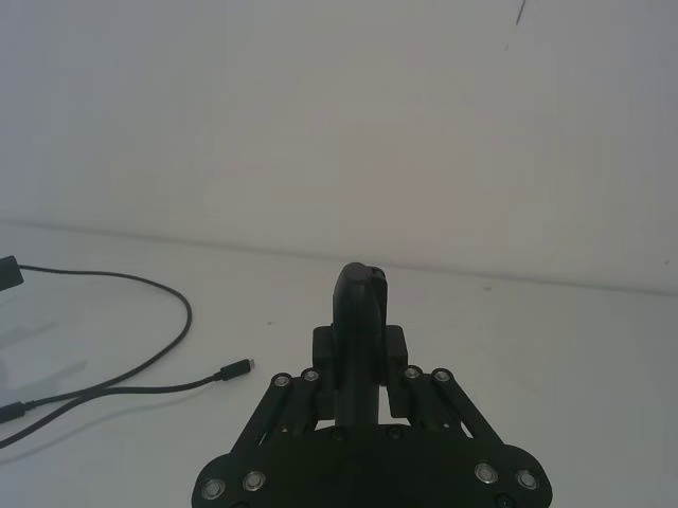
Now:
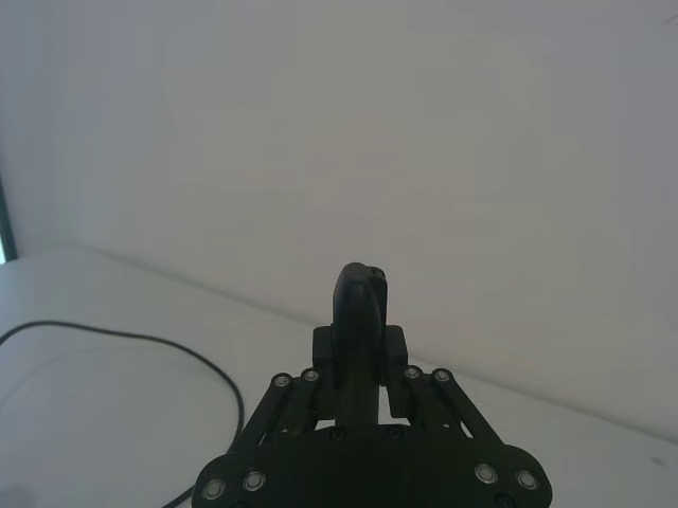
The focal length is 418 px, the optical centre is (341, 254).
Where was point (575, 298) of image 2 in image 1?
[449, 185]
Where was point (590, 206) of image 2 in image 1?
[451, 111]
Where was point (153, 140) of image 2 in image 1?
[77, 86]
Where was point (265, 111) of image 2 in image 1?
[184, 51]
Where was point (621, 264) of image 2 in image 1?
[477, 153]
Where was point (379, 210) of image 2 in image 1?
[293, 131]
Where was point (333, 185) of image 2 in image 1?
[252, 114]
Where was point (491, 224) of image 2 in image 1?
[382, 133]
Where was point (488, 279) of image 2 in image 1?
[385, 179]
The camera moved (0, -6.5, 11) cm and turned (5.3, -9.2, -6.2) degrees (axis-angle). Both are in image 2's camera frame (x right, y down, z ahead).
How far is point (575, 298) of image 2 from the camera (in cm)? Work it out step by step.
In image 1: (449, 185)
Lens distortion: small
With the camera's turn undone = (449, 185) rotated by (-5.3, 9.2, 6.2) degrees = (528, 238)
Parallax in y = 238 - 298 = -60 px
Pixels from centre = 238 - 254 = -16 px
Depth = (focal length * move down - pixels from centre * move ahead) / parallax = (418 * (-6.5) - (-16) * 11) / (-60) = (-2717 - (-176)) / (-60) = -2541 / (-60) = 42.4 cm
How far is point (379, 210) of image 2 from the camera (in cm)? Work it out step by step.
In image 1: (293, 131)
Lens distortion: small
With the camera's turn undone = (293, 131) rotated by (-5.3, 9.2, 6.2) degrees = (372, 172)
Parallax in y = 172 - 210 = -38 px
Pixels from centre = 172 - 254 = -82 px
Depth = (focal length * move down - pixels from centre * move ahead) / parallax = (418 * (-6.5) - (-82) * 11) / (-38) = (-2717 - (-902)) / (-38) = -1815 / (-38) = 47.8 cm
